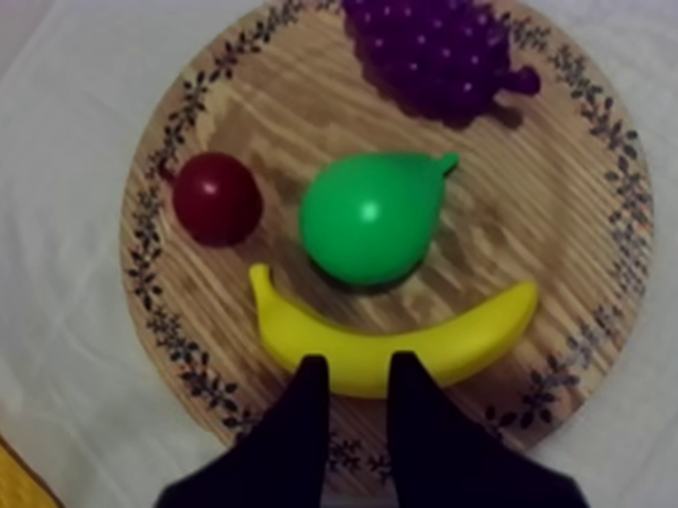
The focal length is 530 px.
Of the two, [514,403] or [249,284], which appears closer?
[514,403]

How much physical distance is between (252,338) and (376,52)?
183mm

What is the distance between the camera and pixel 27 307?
0.36 meters

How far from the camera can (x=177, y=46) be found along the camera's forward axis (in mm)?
363

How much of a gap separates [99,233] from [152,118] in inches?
3.57

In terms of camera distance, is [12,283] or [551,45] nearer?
[551,45]

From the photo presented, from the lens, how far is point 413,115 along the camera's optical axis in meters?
0.31

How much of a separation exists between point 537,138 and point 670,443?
0.20 m

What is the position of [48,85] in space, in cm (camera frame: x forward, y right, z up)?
(39.1, -25.6, 14.8)

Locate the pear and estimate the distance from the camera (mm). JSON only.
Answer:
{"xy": [372, 216], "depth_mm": 238}

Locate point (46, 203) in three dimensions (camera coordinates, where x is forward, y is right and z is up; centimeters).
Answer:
(36.8, -23.2, 4.1)

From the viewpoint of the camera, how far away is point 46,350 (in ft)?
1.14

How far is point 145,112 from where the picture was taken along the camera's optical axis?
0.36m

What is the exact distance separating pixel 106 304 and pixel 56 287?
0.175ft

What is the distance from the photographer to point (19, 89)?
40.0 centimetres

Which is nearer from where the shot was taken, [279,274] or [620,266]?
[620,266]

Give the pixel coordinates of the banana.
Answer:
(399, 345)

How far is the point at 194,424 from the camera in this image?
0.31m

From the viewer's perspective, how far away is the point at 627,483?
24.4 cm
